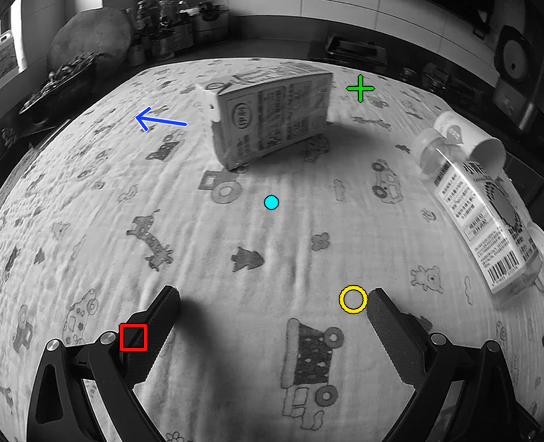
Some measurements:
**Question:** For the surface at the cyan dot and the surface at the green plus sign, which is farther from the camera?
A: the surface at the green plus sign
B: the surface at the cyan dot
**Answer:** A

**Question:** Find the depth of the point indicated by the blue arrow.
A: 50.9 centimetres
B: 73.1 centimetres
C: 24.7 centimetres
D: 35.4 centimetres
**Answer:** C

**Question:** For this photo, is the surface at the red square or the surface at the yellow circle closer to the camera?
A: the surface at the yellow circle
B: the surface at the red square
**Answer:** B

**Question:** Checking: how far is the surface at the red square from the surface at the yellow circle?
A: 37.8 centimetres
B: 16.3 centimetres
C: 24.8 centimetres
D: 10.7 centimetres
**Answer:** D

